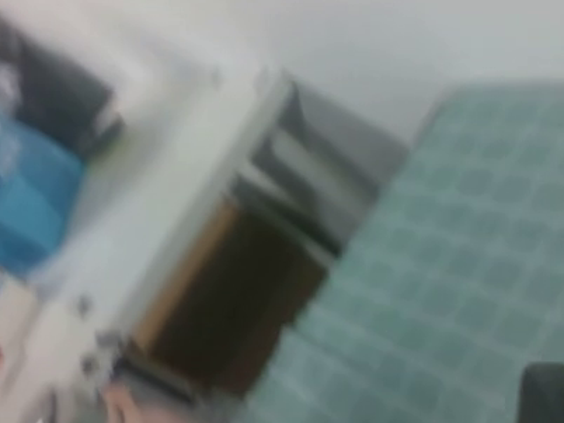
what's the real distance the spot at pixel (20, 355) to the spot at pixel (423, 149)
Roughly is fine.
68 cm
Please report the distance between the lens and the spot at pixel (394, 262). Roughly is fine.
79 cm
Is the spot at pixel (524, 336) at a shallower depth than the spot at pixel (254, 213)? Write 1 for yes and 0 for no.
1
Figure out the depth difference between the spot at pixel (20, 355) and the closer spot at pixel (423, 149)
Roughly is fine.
35 cm
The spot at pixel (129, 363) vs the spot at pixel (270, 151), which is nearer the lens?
The spot at pixel (270, 151)
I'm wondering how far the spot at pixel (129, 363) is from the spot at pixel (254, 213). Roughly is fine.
62 cm
